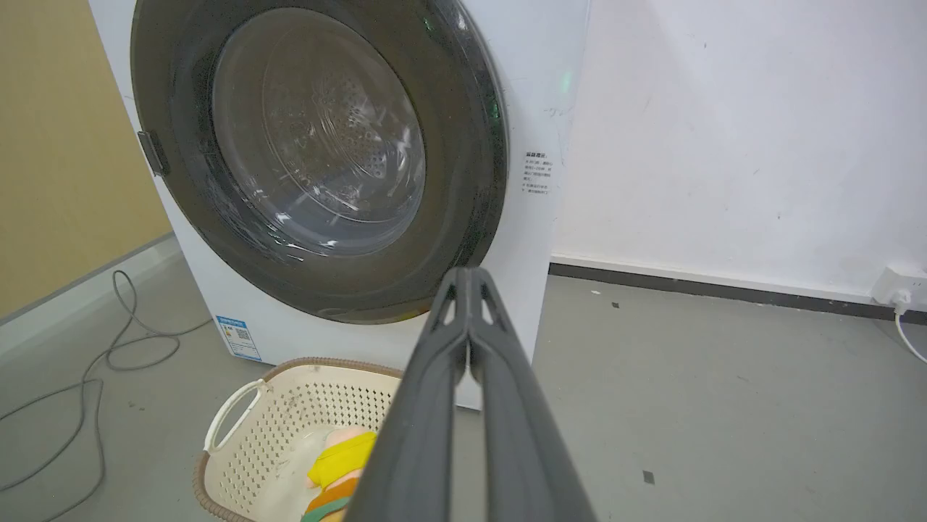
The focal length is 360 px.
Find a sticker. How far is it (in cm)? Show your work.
Position in the image: (539, 165)
Edge pixels: (534, 193), (539, 152)
Size in the image = sqrt((539 - 534)**2 + (193 - 152)**2) = 41 px
True size ~ 4.5 cm
Distance = focal length * true size / size in the image = 360 * 4.5 / 41 = 39.5 cm
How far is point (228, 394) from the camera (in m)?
0.694
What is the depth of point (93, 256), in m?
0.916
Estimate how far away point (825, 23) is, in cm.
60.7
